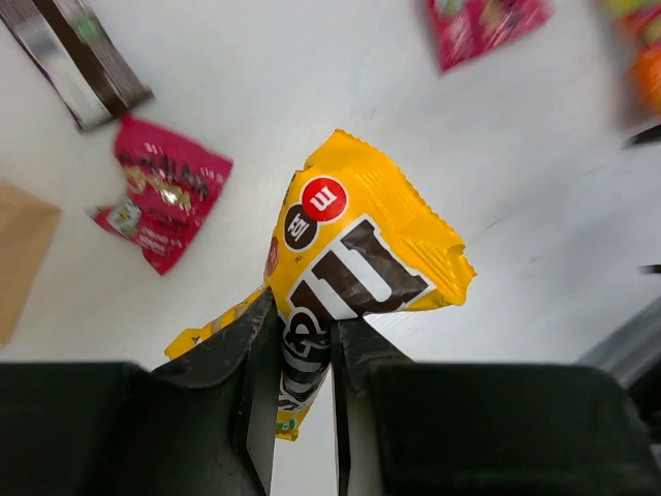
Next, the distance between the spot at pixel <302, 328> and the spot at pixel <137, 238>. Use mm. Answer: 224 mm
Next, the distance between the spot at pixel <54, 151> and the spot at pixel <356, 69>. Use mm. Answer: 246 mm
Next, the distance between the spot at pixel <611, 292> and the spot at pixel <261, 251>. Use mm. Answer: 331 mm
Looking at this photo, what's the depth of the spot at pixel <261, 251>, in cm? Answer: 33.1 cm
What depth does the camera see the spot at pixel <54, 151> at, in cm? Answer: 30.4 cm
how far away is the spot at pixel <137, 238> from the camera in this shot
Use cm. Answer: 30.0 cm
